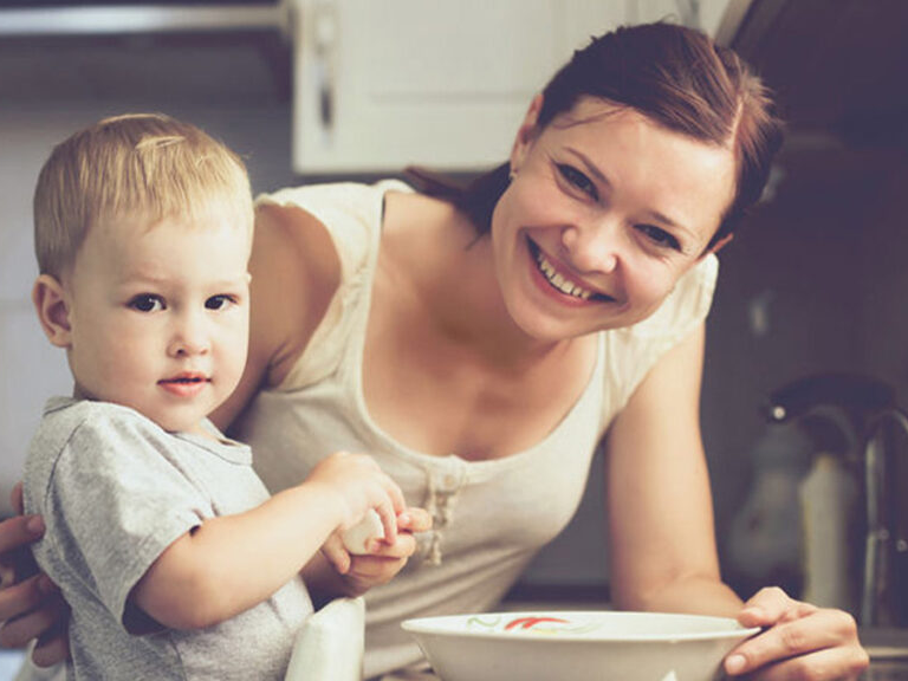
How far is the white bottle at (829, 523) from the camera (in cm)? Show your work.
Edges: (828, 452), (830, 607)
Physical span ~ 20.3 cm
Span in pixels = sqrt((830 - 828)**2 + (607 - 452)**2) = 155 px
Focal length ~ 1140 px
Depth = focal length * physical span / span in pixels = 1140 * 20.3 / 155 = 149.3 cm
